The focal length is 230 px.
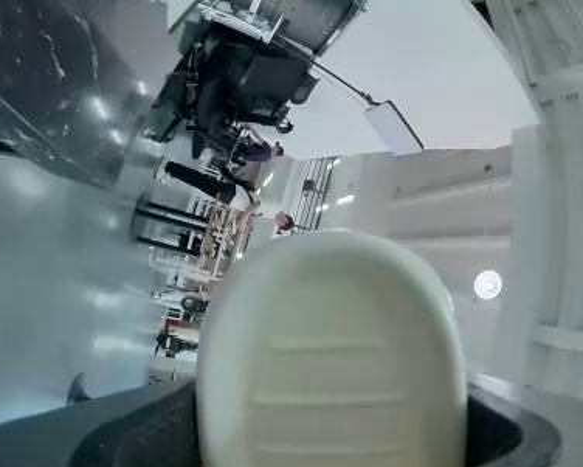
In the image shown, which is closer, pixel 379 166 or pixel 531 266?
pixel 531 266

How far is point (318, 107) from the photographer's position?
2.983 metres

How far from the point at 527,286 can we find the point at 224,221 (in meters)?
6.636

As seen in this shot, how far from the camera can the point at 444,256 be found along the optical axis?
213.75 inches

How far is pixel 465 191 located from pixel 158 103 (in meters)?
6.661

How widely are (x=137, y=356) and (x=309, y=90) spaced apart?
4843 millimetres

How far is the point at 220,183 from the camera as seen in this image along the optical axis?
8.851 feet

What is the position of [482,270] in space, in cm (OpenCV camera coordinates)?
(440.6, 76.9, 428.7)

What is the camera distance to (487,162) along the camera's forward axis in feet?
15.458

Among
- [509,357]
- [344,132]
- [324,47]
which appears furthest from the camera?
[344,132]

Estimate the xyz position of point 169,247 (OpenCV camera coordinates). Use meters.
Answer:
(-1.417, 0.138, 2.619)

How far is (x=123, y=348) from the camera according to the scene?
2657 mm

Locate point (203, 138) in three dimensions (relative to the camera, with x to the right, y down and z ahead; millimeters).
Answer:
(-811, -873, 2087)

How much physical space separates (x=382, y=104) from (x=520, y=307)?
5.120 feet

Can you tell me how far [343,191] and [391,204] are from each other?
194.0cm

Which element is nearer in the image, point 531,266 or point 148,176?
point 531,266

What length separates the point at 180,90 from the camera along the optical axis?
204.6cm

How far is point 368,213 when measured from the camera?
818.0cm

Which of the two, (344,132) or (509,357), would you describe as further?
(344,132)

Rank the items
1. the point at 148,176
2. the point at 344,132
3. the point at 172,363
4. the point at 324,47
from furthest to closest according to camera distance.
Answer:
the point at 172,363, the point at 344,132, the point at 148,176, the point at 324,47

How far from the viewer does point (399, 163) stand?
7976 millimetres

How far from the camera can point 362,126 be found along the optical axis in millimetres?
3170

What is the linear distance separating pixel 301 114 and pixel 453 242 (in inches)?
195.78
